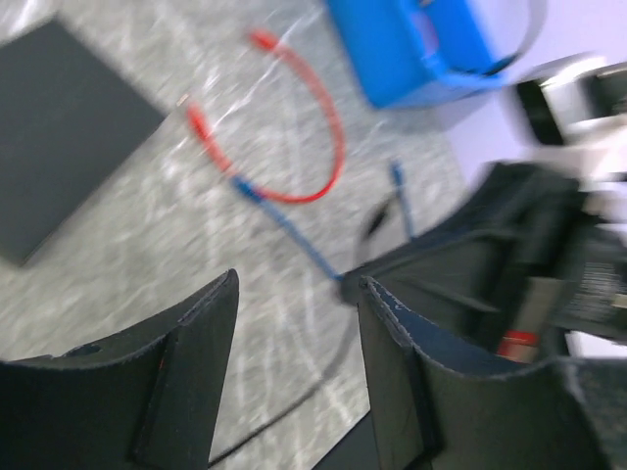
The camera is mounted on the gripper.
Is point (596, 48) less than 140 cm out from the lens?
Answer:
yes
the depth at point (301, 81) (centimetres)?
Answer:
It's about 48.9 cm away.
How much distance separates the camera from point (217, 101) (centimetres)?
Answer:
Approximately 38.5 cm.
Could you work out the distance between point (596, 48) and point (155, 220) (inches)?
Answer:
Roughly 27.6 in in a straight line.
